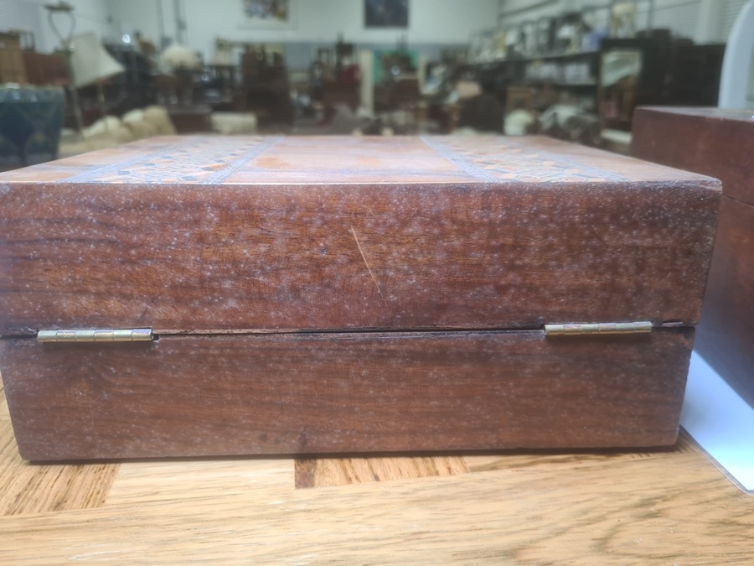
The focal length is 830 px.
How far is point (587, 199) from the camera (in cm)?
35.4
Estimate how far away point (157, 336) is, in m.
0.368
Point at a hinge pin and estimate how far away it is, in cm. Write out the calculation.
Pixel: (96, 335)
Edge pixels: (37, 336), (152, 334)
Size in the image = sqrt((152 - 37)^2 + (336 - 334)^2) = 115 px
Real size ≈ 5.0 cm
Distance from the camera = focal length * real size / size in the image = 830 * 5.0 / 115 = 36.1 cm
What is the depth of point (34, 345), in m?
0.367
